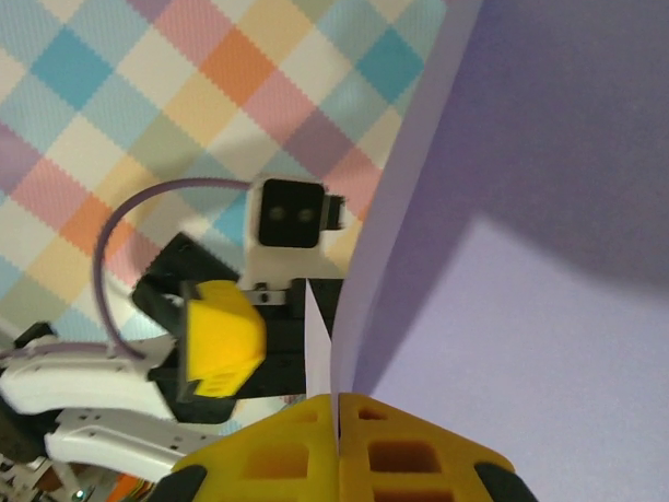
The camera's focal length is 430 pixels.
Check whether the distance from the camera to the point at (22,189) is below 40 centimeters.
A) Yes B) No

B) No

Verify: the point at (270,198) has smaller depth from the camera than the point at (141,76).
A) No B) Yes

B) Yes

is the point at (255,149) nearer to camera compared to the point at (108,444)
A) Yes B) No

B) No

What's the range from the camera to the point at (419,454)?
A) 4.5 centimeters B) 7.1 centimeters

B) 7.1 centimeters

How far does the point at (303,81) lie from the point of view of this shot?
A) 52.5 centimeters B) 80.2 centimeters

A) 52.5 centimeters

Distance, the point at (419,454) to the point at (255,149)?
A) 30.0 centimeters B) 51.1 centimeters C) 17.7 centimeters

B) 51.1 centimeters

